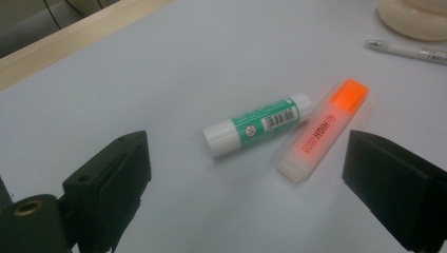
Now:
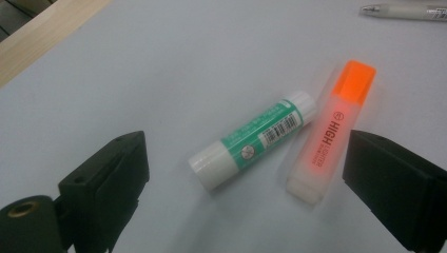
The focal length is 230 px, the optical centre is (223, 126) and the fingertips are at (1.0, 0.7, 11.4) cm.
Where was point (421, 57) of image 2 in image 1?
[411, 86]
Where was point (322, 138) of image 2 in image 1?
[313, 132]
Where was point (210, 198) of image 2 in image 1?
[213, 165]
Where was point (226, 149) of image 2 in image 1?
[234, 126]
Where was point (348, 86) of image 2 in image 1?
[342, 98]
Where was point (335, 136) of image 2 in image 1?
[325, 132]
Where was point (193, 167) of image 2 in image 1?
[205, 134]
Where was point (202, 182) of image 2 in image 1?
[210, 149]
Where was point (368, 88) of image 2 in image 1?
[360, 101]
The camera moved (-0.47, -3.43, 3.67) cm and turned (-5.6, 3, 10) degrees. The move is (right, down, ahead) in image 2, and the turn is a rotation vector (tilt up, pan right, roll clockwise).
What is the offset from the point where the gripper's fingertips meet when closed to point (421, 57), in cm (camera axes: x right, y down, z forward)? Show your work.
In image 1: (411, 86)
Lens distortion: small
With the camera's turn undone = (411, 86) rotated by (5.6, -3, -10) degrees = (385, 34)
Disparity in x = 385 − 421 = -36 px
Pixels from centre = 385 − 223 = 162 px
Depth = (focal length × move right − pixels from centre × move ahead) / disparity = (230 × (-0.47) − 162 × 3.67) / (-36) = (-108.1 − 594.54) / (-36) = -702.64 / (-36) = 19.5 cm
Right of the camera ≈ 17.0 cm
Down from the camera ≈ -6.0 cm
From the fingertips = (right, down, depth) − fingertips = (17.0, -6.0, 19.5) − (1.0, 0.7, 11.4) = (16.0, -6.7, 8.1) cm
Is that point where the fingertips would close? no
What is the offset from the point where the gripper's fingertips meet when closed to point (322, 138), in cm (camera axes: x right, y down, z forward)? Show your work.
In image 1: (313, 132)
Lens distortion: small
With the camera's turn undone = (313, 132) rotated by (5.6, -3, -10) degrees = (298, 95)
Disparity in y = 95 − 138 = -43 px
Pixels from centre = 95 − 126 = -31 px
Depth = (focal length × move down − pixels from centre × move ahead) / disparity = (230 × (-3.43) − (-31) × 3.67) / (-43) = (-788.9 − (-113.77)) / (-43) = -675.13 / (-43) = 15.7 cm
Right of the camera = (x − centre x) × depth / focal length = (322 − 223) × 15.7 / 230 = 6.8 cm
Down from the camera = (y − centre y) × depth / focal length = (138 − 126) × 15.7 / 230 = 0.8 cm
From the fingertips = (right, down, depth) − fingertips = (6.8, 0.8, 15.7) − (1.0, 0.7, 11.4) = (5.8, 0.1, 4.3) cm
Is that point where the fingertips would close? no
